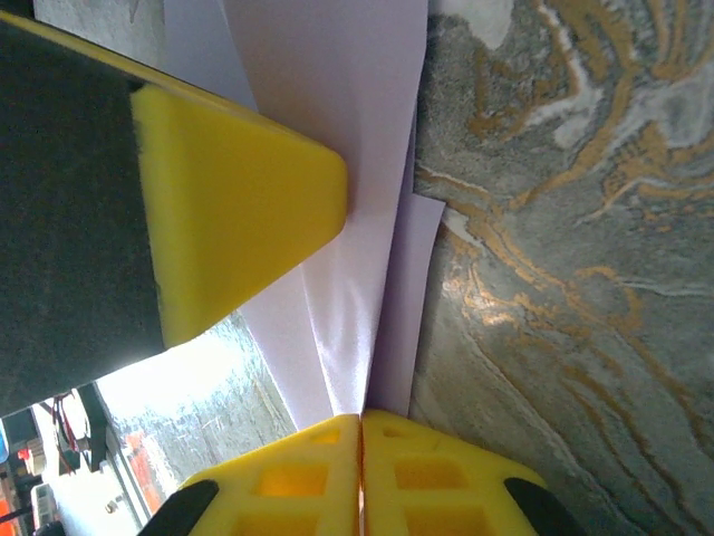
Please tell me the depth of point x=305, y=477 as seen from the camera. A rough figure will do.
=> About 0.07 metres
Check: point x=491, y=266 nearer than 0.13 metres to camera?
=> Yes
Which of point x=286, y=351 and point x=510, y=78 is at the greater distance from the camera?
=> Point x=286, y=351
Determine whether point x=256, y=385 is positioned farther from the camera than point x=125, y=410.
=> No
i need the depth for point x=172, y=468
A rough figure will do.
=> About 0.21 metres
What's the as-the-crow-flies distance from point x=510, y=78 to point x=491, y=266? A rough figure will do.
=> About 0.03 metres
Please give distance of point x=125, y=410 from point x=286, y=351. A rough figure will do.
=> About 0.20 metres
